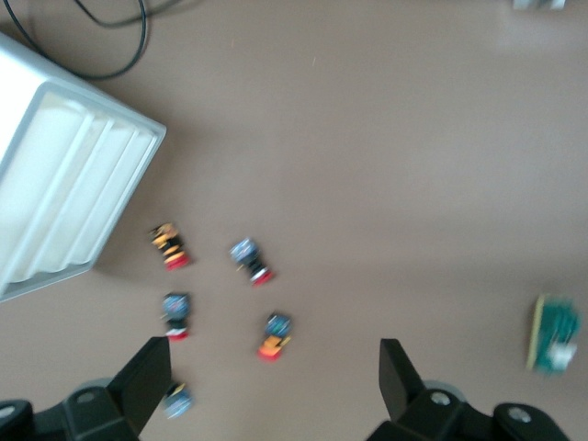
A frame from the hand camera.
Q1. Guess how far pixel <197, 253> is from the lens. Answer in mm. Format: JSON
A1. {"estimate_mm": 622}

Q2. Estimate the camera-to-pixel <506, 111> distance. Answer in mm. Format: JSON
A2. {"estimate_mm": 589}

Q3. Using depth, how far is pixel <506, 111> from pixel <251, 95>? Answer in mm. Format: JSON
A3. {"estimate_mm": 428}

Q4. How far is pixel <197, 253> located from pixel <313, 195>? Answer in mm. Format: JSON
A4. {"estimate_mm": 227}

